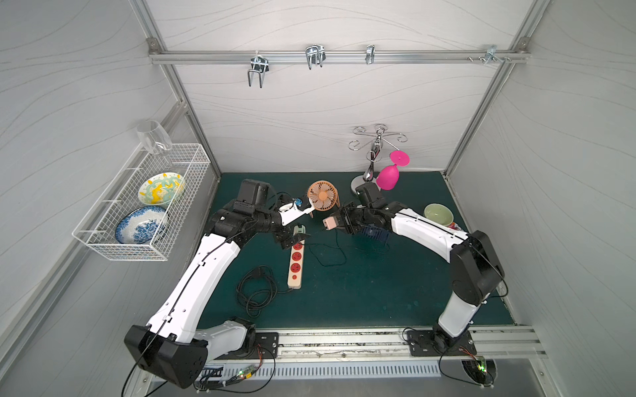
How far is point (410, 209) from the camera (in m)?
0.648
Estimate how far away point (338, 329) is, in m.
0.787
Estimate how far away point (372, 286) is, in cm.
87.9
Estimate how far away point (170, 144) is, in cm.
71.6
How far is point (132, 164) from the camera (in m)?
0.709
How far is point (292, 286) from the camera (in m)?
0.855
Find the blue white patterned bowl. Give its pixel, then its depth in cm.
(142, 225), 64.5 cm
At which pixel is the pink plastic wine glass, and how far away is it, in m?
(388, 177), 0.999 m
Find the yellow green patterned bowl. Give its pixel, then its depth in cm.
(162, 189), 72.5 cm
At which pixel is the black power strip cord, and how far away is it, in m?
(265, 289), 0.840 m
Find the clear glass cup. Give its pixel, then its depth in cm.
(150, 132), 64.7 cm
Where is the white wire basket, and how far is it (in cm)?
(143, 213), 64.1 cm
